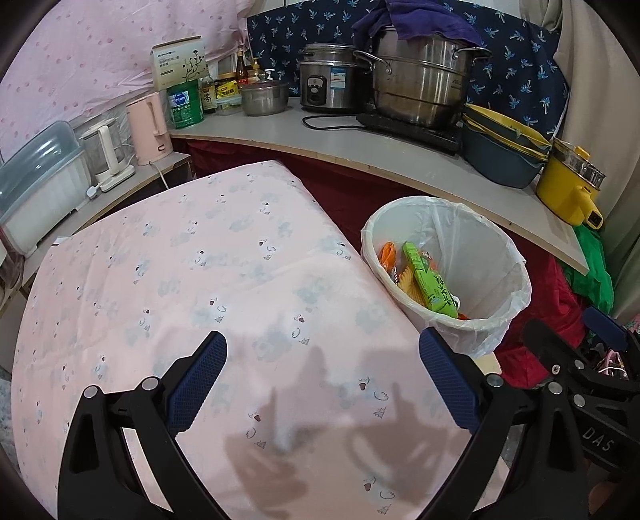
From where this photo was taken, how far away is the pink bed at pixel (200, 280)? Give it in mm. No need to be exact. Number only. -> 276
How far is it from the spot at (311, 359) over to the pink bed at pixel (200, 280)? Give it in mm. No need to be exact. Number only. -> 166
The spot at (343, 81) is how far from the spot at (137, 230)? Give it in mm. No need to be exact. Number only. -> 712
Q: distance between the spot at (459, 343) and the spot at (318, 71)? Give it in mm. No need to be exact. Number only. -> 818
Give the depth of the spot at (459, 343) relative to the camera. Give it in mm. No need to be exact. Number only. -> 232
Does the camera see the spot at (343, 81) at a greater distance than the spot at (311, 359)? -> Yes
